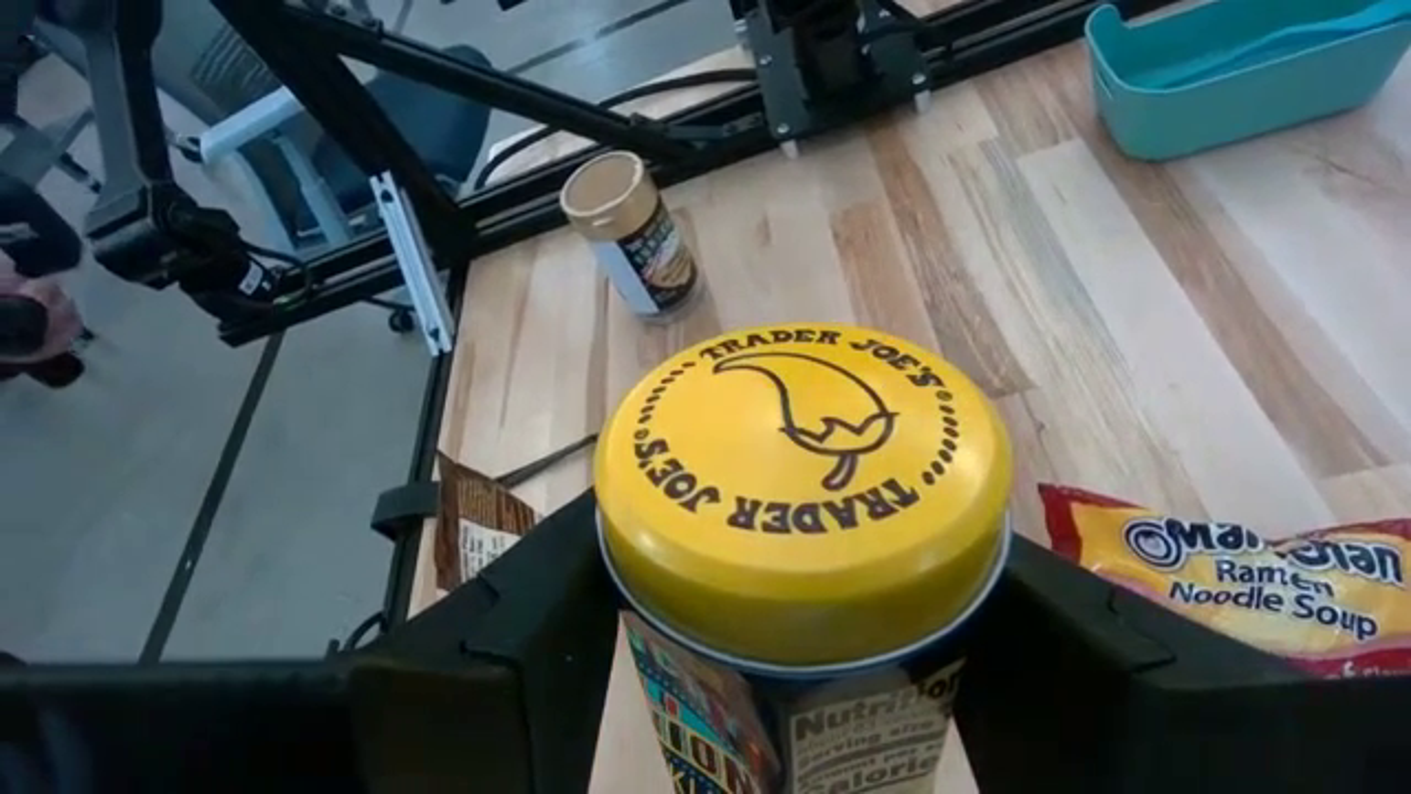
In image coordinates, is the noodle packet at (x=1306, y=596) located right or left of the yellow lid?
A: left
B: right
B
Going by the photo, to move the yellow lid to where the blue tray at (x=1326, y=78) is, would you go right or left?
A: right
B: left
A
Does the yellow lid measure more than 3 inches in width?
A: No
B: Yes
A
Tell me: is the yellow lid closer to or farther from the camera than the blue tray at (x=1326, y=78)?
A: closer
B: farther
A
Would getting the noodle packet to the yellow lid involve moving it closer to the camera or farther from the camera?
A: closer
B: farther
A
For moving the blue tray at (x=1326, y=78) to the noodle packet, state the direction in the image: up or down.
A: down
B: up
A
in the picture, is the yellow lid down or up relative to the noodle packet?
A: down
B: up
B
